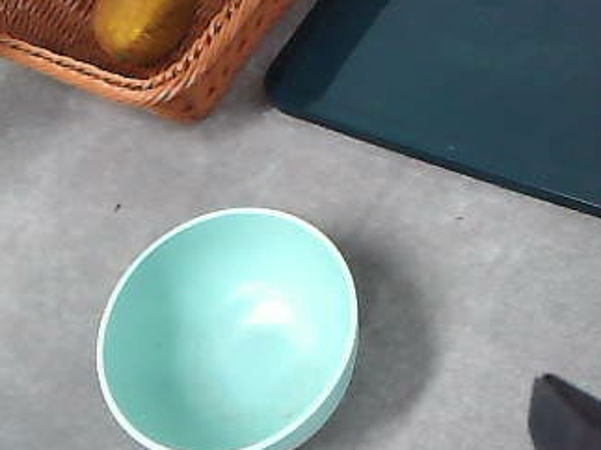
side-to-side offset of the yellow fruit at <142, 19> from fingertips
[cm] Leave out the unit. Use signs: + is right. -4.8
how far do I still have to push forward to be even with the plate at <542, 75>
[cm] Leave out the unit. 33.0
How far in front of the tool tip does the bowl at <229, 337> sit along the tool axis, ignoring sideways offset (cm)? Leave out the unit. 25.9
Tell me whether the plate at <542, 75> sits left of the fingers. no
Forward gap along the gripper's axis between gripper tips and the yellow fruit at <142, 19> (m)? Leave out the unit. 0.410
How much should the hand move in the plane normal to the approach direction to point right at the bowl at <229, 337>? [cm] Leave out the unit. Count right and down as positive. 0.4, 14.1
